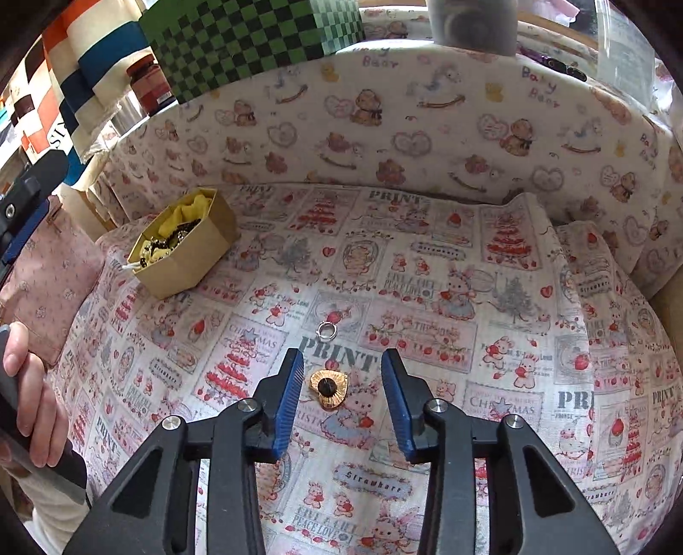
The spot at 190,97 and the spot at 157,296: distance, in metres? 0.208 m.
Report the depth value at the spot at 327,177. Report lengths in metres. 0.272 m.
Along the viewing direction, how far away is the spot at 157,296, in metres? 0.212 m.
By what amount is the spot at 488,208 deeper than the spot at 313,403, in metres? 0.068 m.
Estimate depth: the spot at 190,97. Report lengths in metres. 0.180 m.
